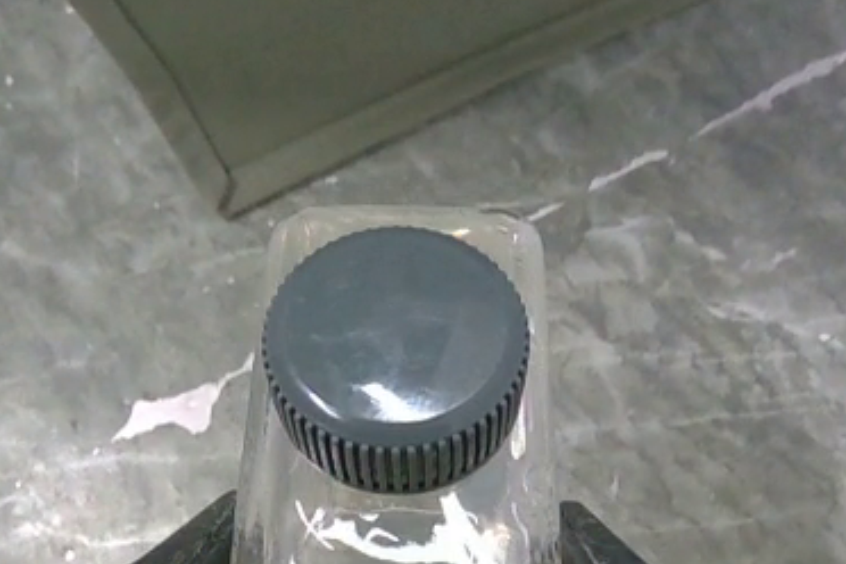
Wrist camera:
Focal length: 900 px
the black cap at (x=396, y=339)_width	3 cm.
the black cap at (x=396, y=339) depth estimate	11 cm.
